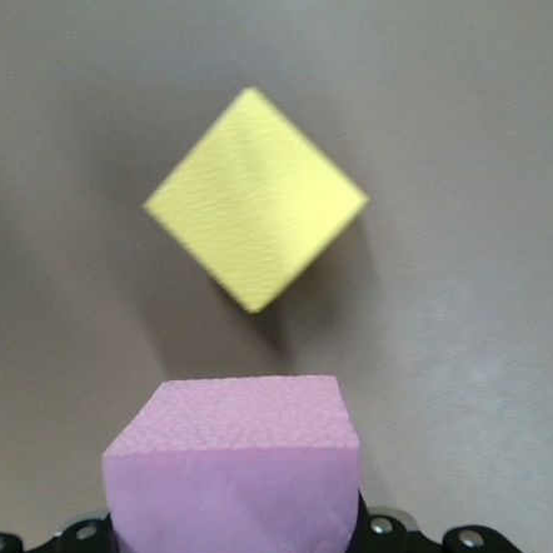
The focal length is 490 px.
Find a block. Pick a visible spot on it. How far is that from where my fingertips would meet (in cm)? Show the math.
Where the fingertips would meet: at (247, 478), depth: about 16.4 cm
Block: at (233, 474), depth: about 11.2 cm
Ahead = object depth - fingertip depth = 11.2 - 16.4 = -5.2 cm
Right of the fingertips: about 0.0 cm
Down from the fingertips: about -2.0 cm
Distance = sqrt(ahead^2 + right^2 + down^2) = sqrt((-5.2)^2 + 0.0^2 + (-2.0)^2) = 5.6 cm
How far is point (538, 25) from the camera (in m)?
0.21
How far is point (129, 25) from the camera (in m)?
0.24
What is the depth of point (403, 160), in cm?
22.9
